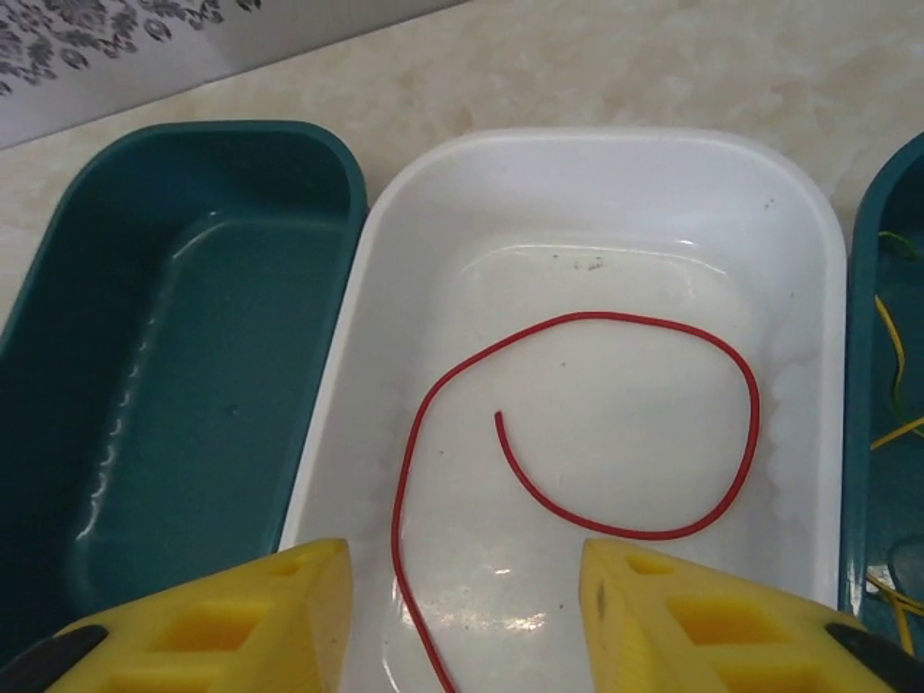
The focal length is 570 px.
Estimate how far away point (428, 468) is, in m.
0.249
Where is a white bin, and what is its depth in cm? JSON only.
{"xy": [607, 289], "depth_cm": 25.2}
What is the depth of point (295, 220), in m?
0.305
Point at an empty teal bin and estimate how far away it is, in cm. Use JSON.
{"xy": [173, 361], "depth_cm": 30.2}
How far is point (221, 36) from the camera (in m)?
0.337
